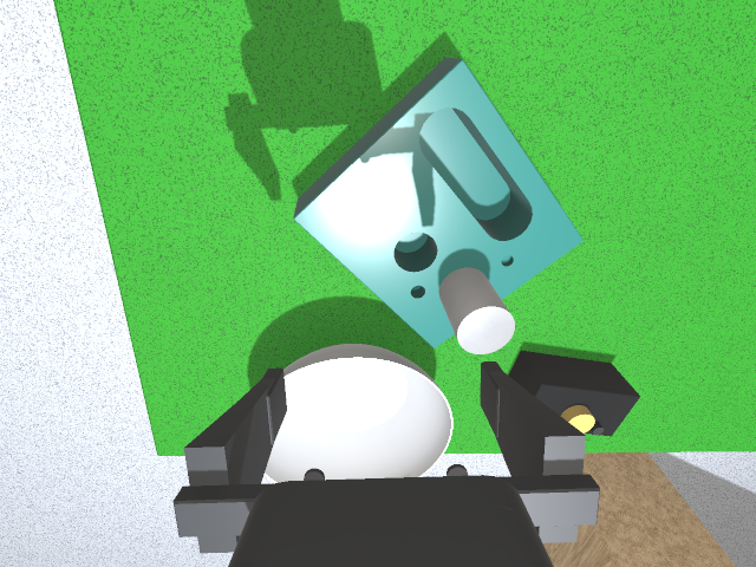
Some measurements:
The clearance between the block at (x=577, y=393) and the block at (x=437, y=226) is 84 mm.
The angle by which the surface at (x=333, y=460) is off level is 57°.
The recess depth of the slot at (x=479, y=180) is 36 mm.
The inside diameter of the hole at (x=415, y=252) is 27 mm.
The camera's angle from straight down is 30°.
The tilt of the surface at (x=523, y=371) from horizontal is 90°.
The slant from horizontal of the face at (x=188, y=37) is 0°.
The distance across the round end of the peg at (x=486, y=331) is 33 mm.
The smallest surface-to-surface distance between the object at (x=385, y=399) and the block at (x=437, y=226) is 17 mm.
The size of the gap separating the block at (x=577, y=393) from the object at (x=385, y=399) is 62 mm.
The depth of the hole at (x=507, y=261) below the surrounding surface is 5 mm.
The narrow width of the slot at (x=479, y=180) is 30 mm.
